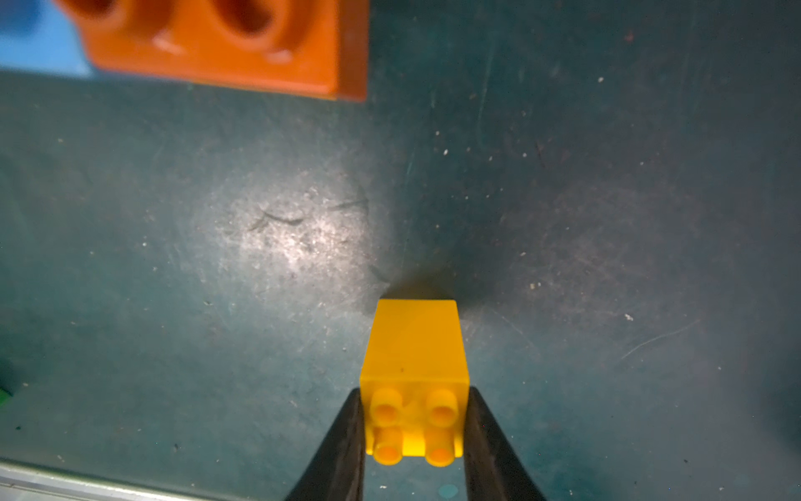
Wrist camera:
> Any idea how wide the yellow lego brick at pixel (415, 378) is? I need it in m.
~0.032 m.
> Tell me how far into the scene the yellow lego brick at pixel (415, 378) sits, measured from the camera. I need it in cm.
~8.1 cm.
